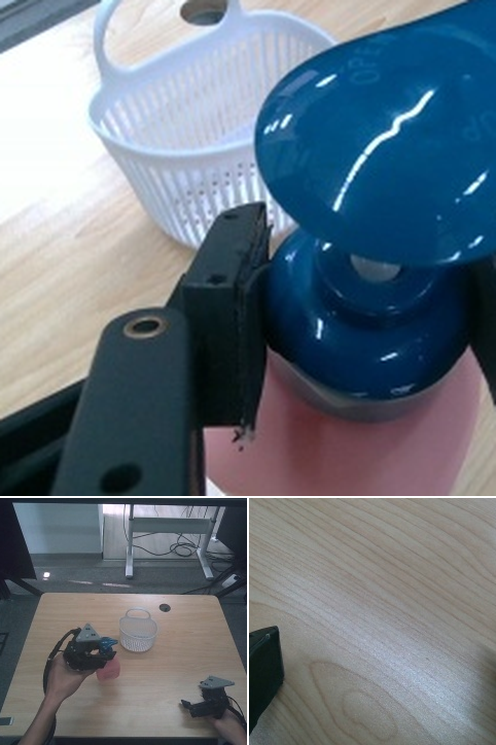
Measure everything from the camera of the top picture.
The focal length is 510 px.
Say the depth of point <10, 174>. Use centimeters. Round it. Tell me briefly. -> Point <10, 174> is at a depth of 39 cm.
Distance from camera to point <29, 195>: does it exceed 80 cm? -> no
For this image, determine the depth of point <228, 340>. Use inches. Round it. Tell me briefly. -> The camera sees point <228, 340> at a depth of 3 in.
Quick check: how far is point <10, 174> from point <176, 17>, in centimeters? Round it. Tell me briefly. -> The straight-line distance between point <10, 174> and point <176, 17> is 21 cm.
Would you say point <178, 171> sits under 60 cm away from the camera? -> yes
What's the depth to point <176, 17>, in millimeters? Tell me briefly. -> In camera coordinates, point <176, 17> has a depth of 482 mm.
